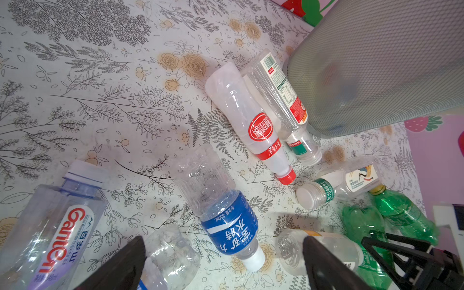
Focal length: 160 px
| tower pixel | Not in frame. |
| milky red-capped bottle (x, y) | <251, 120> |
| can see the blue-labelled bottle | Yes. |
